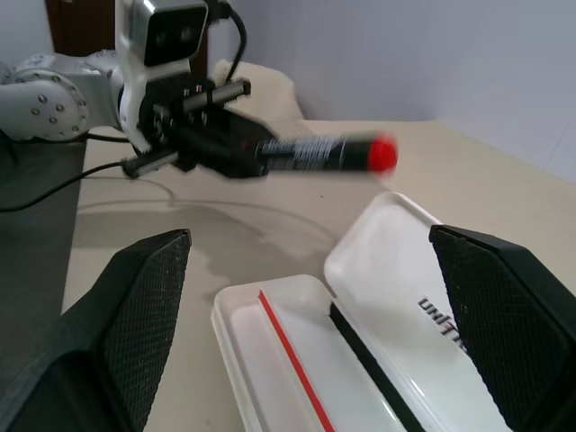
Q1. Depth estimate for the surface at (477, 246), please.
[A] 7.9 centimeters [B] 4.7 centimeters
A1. A

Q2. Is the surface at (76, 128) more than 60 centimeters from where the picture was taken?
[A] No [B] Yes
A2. A

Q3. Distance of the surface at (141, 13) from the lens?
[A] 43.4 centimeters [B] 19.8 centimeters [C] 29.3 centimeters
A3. B

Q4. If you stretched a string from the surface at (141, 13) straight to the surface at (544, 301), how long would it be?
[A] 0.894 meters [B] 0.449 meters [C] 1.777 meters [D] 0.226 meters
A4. D

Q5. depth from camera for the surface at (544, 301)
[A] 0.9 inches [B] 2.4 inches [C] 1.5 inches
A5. B

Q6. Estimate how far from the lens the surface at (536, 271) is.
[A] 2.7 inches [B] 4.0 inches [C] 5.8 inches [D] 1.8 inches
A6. A

